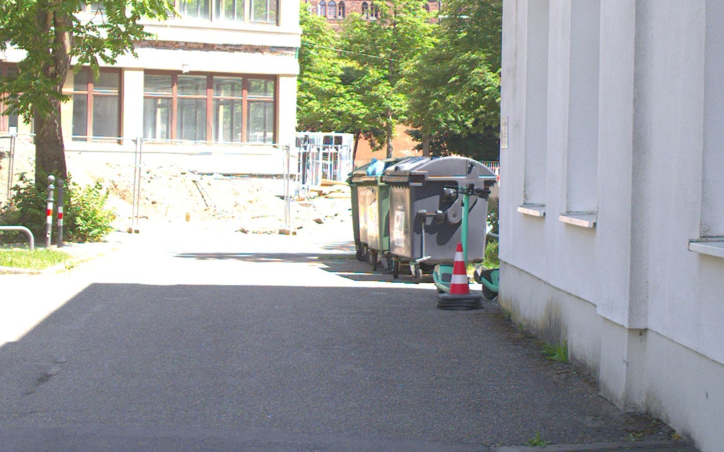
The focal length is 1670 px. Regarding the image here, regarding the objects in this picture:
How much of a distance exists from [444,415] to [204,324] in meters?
4.94

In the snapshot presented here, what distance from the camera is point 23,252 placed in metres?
21.3

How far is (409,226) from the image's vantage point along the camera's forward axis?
19.3m

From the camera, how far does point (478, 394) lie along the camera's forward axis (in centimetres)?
1039

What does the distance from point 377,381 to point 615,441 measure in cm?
255

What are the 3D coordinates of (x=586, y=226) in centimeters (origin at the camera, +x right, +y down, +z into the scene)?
(151, 1, 1122)

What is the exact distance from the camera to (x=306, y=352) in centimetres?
1234

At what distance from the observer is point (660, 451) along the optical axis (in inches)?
330

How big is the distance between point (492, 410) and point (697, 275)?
1.77 meters

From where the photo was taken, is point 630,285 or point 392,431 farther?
point 630,285

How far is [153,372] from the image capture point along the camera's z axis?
11222mm

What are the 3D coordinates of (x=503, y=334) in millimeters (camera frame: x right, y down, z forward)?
(1158, 884, 13717)

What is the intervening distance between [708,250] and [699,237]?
28 centimetres

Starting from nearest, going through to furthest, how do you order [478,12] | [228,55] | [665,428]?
[665,428] → [228,55] → [478,12]

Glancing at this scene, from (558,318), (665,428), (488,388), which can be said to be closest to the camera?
(665,428)

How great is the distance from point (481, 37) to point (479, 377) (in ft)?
190

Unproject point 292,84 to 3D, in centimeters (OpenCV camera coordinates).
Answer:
(-244, -494, 5854)

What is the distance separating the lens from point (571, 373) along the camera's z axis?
11.3 m

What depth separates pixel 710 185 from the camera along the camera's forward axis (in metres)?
8.18

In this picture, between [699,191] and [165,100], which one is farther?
[165,100]

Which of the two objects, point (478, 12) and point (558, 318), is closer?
point (558, 318)

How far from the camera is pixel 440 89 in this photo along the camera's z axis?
68.6 meters

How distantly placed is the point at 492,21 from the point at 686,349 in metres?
60.1
